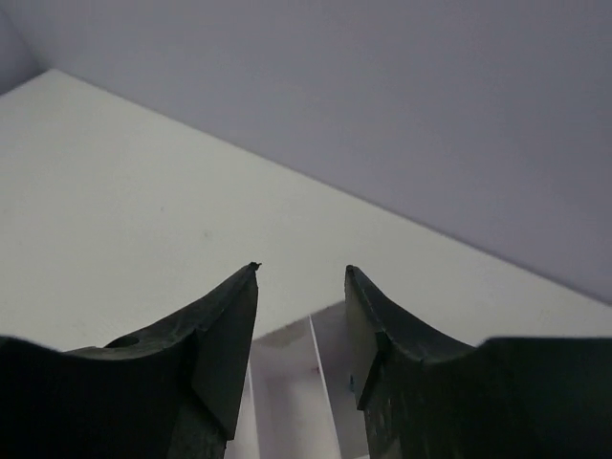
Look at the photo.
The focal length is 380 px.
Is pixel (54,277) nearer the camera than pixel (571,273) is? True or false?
False.

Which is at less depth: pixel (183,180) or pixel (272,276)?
Pixel (272,276).

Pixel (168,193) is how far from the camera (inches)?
20 inches.

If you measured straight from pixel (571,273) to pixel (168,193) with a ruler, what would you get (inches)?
19 inches.

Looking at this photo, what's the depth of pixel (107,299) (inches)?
16 inches.

